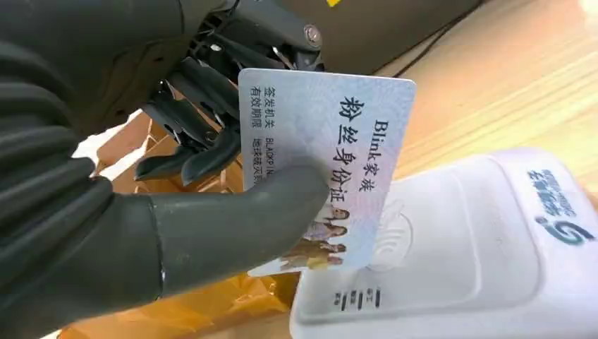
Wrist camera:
### Distance of the point at (169, 150) from camera < 50 cm? (Y/N)
Y

